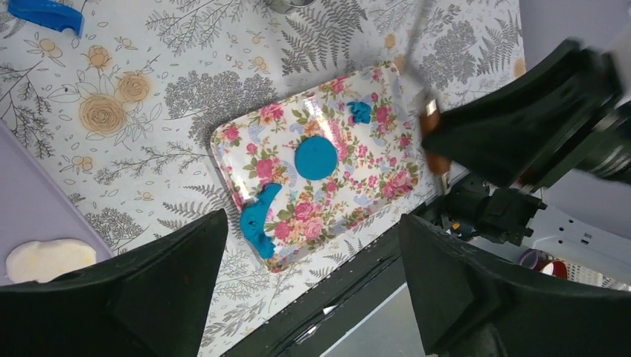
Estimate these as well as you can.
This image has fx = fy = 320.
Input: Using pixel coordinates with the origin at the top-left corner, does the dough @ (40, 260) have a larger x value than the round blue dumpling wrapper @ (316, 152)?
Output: no
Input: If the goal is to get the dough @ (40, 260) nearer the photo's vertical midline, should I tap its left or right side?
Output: left
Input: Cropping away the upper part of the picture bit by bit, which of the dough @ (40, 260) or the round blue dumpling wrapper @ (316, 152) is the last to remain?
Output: the dough
